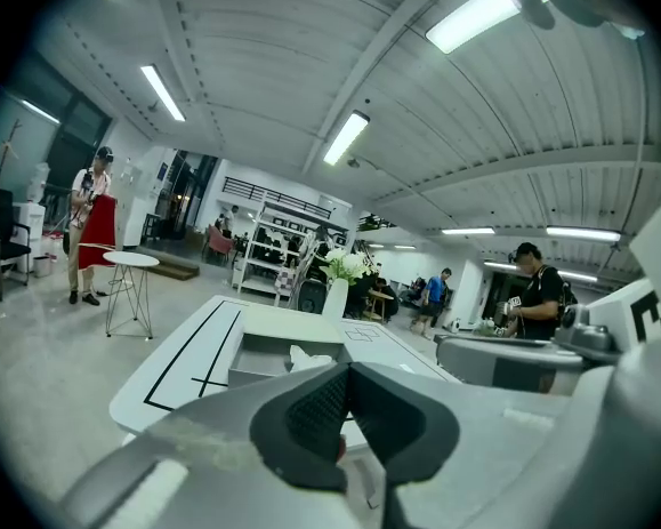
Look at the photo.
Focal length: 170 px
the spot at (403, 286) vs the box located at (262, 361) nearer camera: the box located at (262, 361)
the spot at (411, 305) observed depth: 419 cm
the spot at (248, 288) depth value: 319 cm
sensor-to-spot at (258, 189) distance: 396 cm
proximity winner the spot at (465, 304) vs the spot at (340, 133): the spot at (340, 133)
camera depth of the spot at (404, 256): 476 cm
